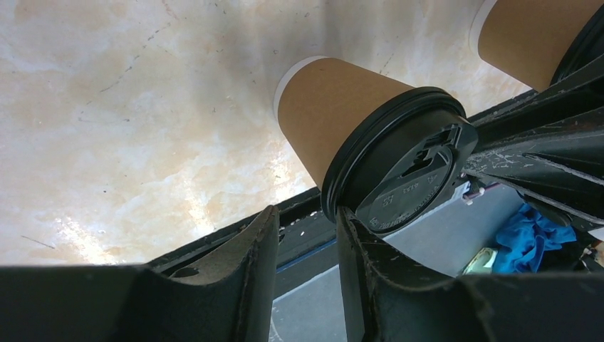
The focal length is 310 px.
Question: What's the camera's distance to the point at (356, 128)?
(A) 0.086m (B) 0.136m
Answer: B

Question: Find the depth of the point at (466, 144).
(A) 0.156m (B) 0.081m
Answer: A

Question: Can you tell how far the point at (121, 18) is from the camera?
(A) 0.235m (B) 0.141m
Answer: B

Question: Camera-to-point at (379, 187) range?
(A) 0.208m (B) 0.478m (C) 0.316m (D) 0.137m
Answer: D

